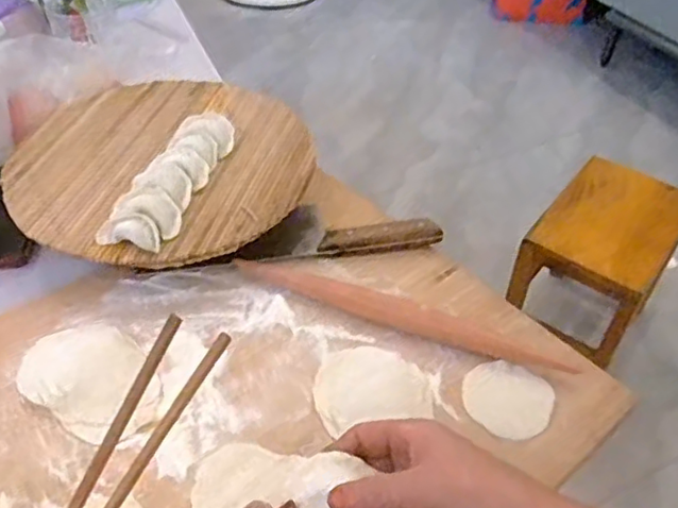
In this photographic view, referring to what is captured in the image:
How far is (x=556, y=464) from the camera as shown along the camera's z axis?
1.650 feet

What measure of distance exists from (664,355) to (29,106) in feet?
3.676

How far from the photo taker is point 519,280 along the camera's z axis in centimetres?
107.5

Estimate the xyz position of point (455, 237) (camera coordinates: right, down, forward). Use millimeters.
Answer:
(279, -39, 1579)

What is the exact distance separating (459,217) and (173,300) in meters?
1.081

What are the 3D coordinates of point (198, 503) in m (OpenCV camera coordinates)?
(-0.100, 0.177, 0.470)

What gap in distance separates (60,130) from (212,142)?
0.182 meters

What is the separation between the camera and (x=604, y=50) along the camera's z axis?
2172 millimetres

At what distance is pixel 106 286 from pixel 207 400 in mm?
179

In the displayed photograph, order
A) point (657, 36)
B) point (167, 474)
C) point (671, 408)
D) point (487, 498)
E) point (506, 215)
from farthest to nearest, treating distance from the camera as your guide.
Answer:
1. point (657, 36)
2. point (506, 215)
3. point (671, 408)
4. point (167, 474)
5. point (487, 498)

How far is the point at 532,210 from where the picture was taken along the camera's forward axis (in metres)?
1.548

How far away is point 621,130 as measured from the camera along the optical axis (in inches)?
69.23

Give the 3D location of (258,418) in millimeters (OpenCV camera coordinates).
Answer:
(-64, 130, 523)

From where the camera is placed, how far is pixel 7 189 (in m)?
0.657

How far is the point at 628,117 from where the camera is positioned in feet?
5.920

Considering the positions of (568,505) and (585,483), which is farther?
(585,483)

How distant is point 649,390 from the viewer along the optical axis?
3.858ft

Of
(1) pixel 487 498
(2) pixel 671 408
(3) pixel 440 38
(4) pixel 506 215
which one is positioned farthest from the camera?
(3) pixel 440 38

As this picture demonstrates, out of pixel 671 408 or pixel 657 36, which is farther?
pixel 657 36

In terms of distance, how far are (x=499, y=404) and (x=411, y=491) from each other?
0.198 m

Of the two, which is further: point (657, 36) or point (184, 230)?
point (657, 36)

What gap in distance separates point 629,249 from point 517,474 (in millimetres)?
783

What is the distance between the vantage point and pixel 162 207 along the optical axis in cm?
60.6
